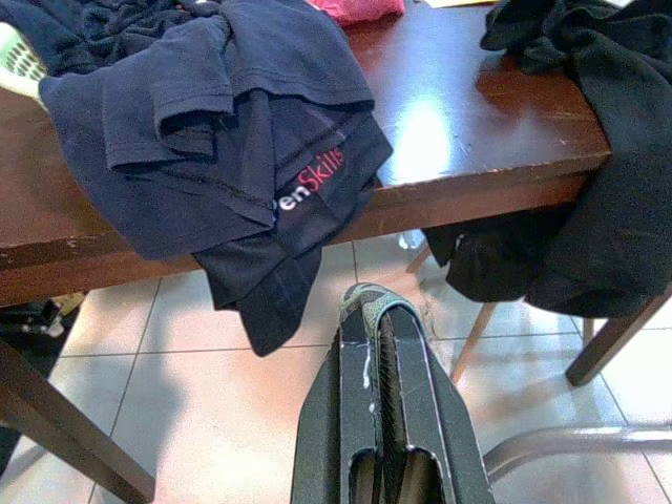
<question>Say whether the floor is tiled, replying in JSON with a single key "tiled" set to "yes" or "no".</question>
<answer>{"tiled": "yes"}</answer>
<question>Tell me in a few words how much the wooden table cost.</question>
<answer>Can't tell from the photo.</answer>
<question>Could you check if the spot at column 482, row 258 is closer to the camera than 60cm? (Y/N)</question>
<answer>N</answer>
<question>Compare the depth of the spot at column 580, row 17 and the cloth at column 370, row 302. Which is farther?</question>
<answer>the spot at column 580, row 17</answer>
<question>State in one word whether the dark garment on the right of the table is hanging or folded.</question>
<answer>Hanging</answer>
